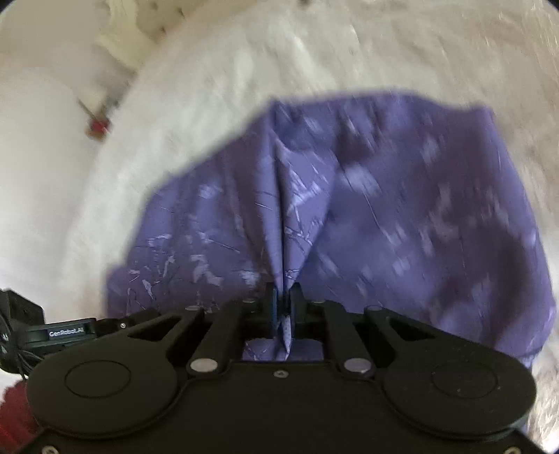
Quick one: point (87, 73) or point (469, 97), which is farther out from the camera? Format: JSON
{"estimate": "point (87, 73)"}
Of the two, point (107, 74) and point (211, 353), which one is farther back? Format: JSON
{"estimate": "point (107, 74)"}
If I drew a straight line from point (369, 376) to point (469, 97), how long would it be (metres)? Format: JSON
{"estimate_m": 0.220}
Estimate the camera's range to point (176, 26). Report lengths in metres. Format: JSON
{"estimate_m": 1.016}
